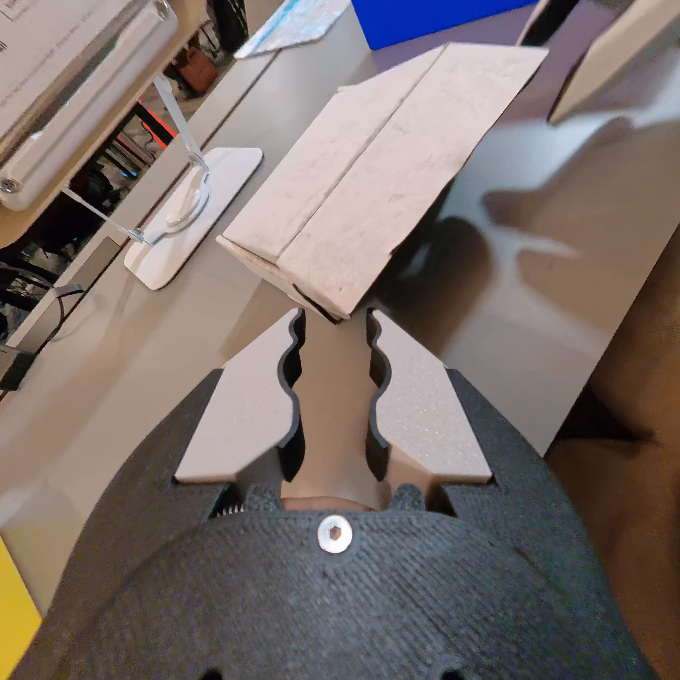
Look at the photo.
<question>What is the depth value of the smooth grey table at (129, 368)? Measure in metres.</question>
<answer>0.303 m.</answer>
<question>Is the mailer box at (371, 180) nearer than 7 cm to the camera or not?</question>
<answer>No.</answer>
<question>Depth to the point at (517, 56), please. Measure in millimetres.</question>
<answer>134 mm.</answer>
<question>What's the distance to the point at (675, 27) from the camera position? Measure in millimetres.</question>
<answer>108 mm.</answer>
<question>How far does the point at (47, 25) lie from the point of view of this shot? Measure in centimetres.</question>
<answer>21.4 cm.</answer>
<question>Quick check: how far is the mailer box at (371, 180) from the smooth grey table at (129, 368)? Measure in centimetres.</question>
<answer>30.9 cm.</answer>
